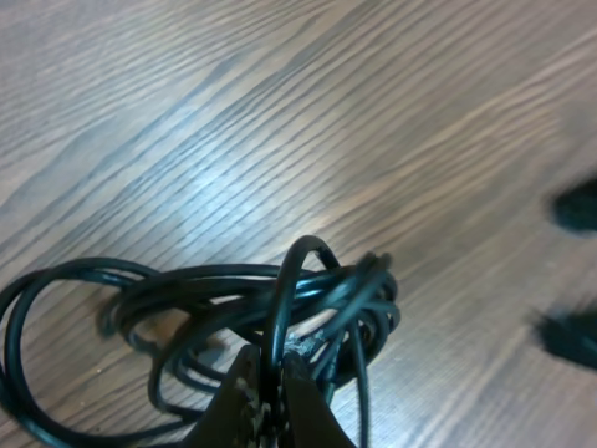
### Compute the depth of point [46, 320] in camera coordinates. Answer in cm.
21.9 cm, roughly.

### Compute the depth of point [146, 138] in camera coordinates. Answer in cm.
24.3 cm, roughly.

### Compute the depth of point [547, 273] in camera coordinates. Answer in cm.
33.9 cm, roughly.

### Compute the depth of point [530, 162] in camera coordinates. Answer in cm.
34.0 cm, roughly.

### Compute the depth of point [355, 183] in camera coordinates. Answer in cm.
28.6 cm, roughly.

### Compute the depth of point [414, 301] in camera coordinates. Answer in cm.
29.6 cm, roughly.

